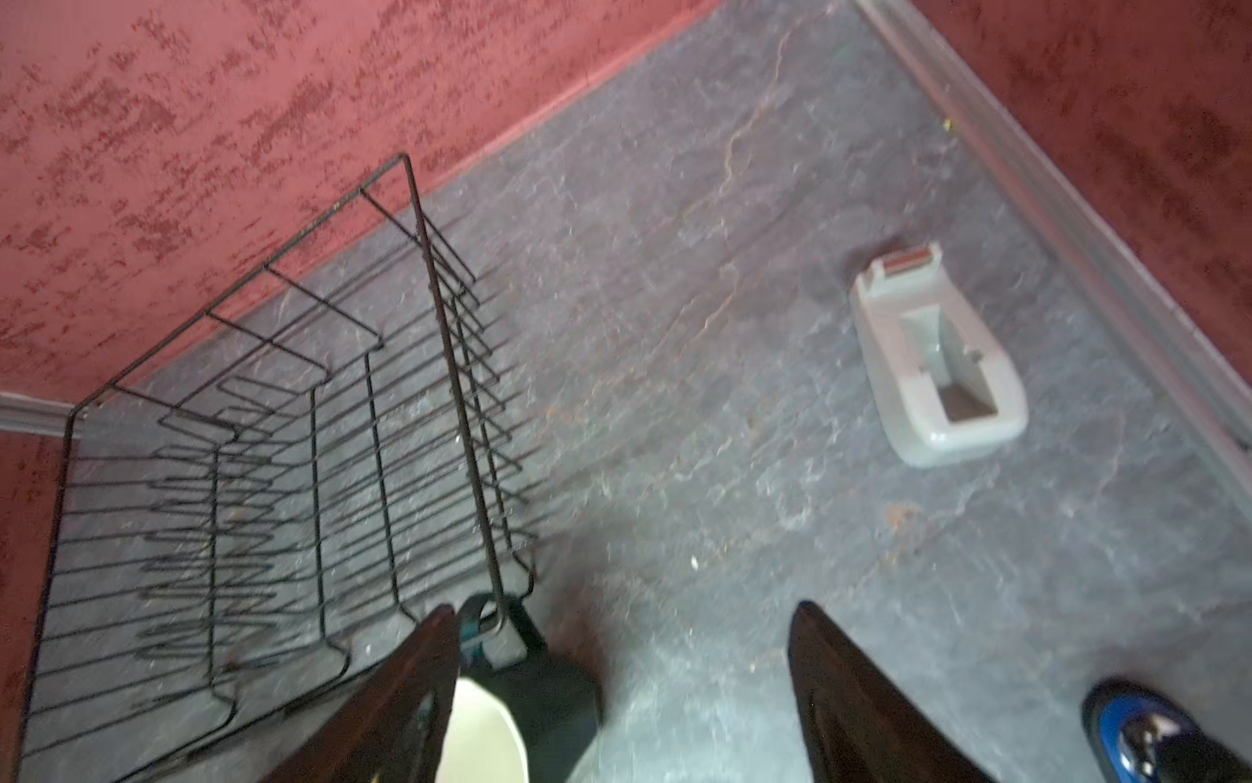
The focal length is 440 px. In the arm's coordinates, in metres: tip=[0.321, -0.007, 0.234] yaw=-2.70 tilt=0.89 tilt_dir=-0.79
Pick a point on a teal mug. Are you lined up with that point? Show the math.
Teal mug: at (541, 690)
Going straight down, the gripper lands at: (749, 587)
Offset right in the picture ≈ -0.108 m
Offset up in the picture ≈ -0.050 m
Picture right, in the arm's axes = (cos(yaw), sin(yaw)) = (cos(-2.70), sin(-2.70)) = (-0.904, -0.427)
Picture up, in the arm's axes = (-sin(yaw), cos(yaw)) = (0.427, -0.904)
Move = offset right × picture right + offset up × picture up = -0.108 × (-0.904, -0.427) + (-0.050) × (0.427, -0.904) = (0.076, 0.091) m
New position = tip + move = (0.321, -0.007) + (0.076, 0.091) = (0.397, 0.084) m
Distance to move = √(0.076² + 0.091²) = 0.119 m
Lined up (within 0.02 m)? 0.119 ≥ 0.02, so no
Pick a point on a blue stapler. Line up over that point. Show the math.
Blue stapler: at (1139, 731)
Going straight down, the gripper lands at: (749, 587)
Offset right in the picture ≈ 0.170 m
Offset up in the picture ≈ -0.052 m
Picture right, in the arm's axes = (cos(yaw), sin(yaw)) = (cos(-2.70), sin(-2.70)) = (-0.904, -0.427)
Picture up, in the arm's axes = (-sin(yaw), cos(yaw)) = (0.427, -0.904)
Move = offset right × picture right + offset up × picture up = 0.170 × (-0.904, -0.427) + (-0.052) × (0.427, -0.904) = (-0.176, -0.026) m
New position = tip + move = (0.321, -0.007) + (-0.176, -0.026) = (0.145, -0.033) m
Distance to move = √((-0.176)² + (-0.026)²) = 0.178 m
Already lined up (within 0.02 m)? 0.178 ≥ 0.02, so no
